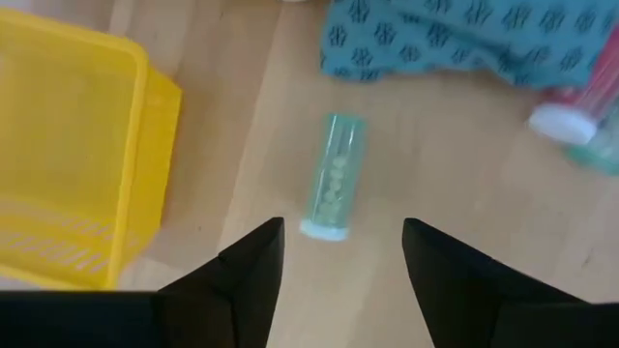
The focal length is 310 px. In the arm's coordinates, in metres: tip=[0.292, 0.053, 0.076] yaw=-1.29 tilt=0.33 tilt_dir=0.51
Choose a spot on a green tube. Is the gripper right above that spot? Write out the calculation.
Green tube: at (333, 174)
Spot straight below the gripper: (340, 209)
Offset right in the image ≈ -0.004 m
Offset up in the image ≈ 0.019 m
Image right, in the arm's axes = (cos(yaw), sin(yaw)) = (cos(-1.29), sin(-1.29)) = (0.277, -0.961)
Image up, in the arm's axes = (-sin(yaw), cos(yaw)) = (0.961, 0.277)
Move = offset right * image right + offset up * image up = -0.004 * (0.277, -0.961) + 0.019 * (0.961, 0.277) = (0.017, 0.009) m
Target = tip + move = (0.292, 0.053) + (0.017, 0.009) = (0.309, 0.062) m
Length of the move = sqrt(0.017^2 + 0.009^2) = 0.019 m
Lined up (within 0.02 m)? 0.019 < 0.02, so yes
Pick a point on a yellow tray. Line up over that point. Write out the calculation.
Yellow tray: at (68, 154)
Spot straight below the gripper: (340, 209)
Offset right in the image ≈ -0.160 m
Offset up in the image ≈ 0.030 m
Image right, in the arm's axes = (cos(yaw), sin(yaw)) = (cos(-1.29), sin(-1.29)) = (0.277, -0.961)
Image up, in the arm's axes = (-sin(yaw), cos(yaw)) = (0.961, 0.277)
Move = offset right * image right + offset up * image up = -0.160 * (0.277, -0.961) + 0.030 * (0.961, 0.277) = (-0.015, 0.162) m
Target = tip + move = (0.292, 0.053) + (-0.015, 0.162) = (0.277, 0.215) m
Length of the move = sqrt((-0.015)^2 + 0.162^2) = 0.163 m
Lined up to begin with (within 0.02 m)? 0.163 >= 0.02, so no
